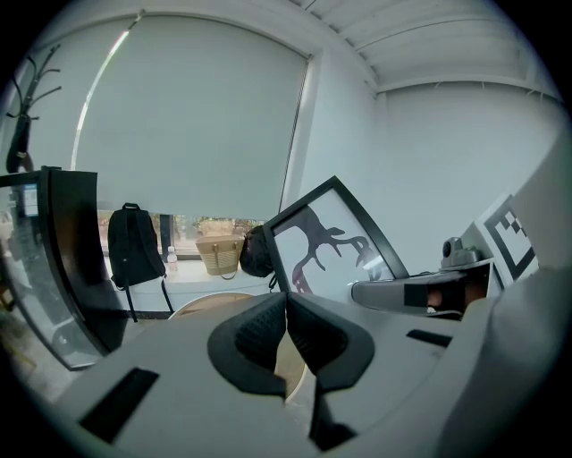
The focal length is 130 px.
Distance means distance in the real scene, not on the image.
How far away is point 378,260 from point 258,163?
1.113 metres

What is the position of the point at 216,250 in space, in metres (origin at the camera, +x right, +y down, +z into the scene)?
(-0.480, 0.178, 0.888)

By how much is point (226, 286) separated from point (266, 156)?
109.2cm

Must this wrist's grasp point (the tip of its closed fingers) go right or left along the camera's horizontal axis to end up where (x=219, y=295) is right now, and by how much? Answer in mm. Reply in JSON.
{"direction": "left", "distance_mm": 383}

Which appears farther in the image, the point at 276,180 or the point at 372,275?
the point at 276,180

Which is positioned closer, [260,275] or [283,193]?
[260,275]

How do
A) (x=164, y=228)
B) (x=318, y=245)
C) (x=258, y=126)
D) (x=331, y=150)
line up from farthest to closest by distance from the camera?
(x=331, y=150)
(x=258, y=126)
(x=164, y=228)
(x=318, y=245)

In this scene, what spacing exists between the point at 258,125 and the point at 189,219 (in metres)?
0.971

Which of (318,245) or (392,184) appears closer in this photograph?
(318,245)

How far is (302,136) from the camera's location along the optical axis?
1039 millimetres

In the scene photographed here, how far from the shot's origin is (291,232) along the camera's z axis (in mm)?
193

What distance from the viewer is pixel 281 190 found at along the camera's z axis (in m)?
1.217

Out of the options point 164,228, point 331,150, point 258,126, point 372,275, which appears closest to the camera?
point 372,275

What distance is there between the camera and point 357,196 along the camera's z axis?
4.741ft

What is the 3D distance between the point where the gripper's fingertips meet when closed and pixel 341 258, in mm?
76

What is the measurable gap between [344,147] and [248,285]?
1.561 meters

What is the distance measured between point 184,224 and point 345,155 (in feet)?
5.330

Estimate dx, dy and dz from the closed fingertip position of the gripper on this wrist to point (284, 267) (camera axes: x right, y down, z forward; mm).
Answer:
(-8, 4, 68)

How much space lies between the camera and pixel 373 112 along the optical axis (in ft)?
4.327

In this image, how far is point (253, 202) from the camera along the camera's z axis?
111.4cm

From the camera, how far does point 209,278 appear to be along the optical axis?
2.896 ft

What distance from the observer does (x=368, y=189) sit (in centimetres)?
152.4

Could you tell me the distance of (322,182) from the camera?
1.134m

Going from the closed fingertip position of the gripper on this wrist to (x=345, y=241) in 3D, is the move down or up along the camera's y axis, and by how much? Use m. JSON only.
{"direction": "up", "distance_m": 0.033}

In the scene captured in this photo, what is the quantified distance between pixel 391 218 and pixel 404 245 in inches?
13.27

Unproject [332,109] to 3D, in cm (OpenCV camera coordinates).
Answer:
(44.3, -109.0, 100.2)

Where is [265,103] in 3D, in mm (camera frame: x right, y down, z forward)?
(-161, -1043, 916)
